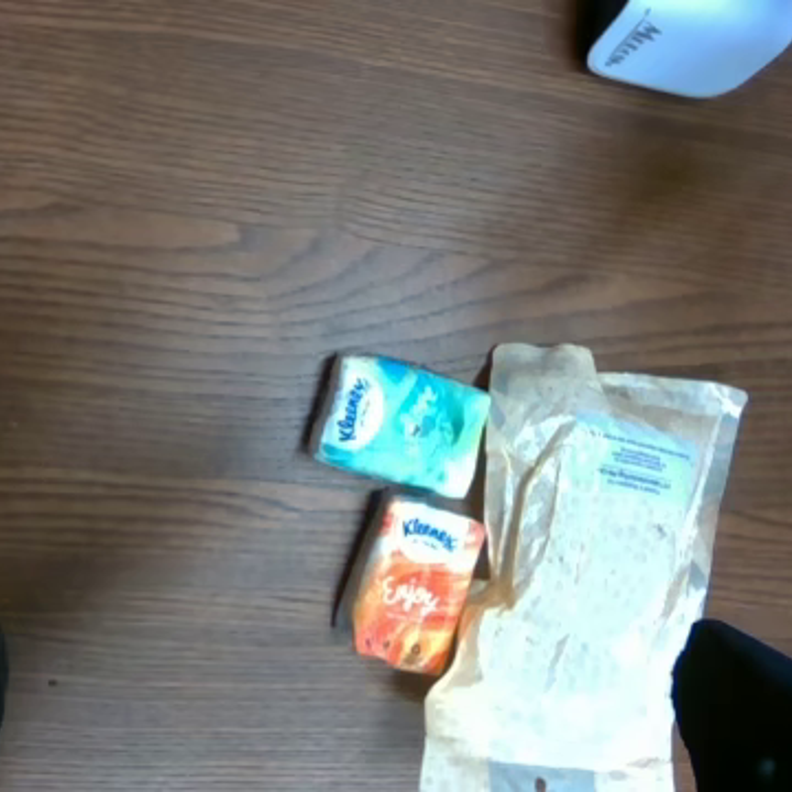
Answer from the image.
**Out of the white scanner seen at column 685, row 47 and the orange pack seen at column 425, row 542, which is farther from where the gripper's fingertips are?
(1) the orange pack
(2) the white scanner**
(2) the white scanner

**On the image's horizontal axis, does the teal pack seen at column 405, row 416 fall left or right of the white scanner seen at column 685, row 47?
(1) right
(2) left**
(2) left

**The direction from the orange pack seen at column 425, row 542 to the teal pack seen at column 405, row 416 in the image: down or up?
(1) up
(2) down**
(1) up

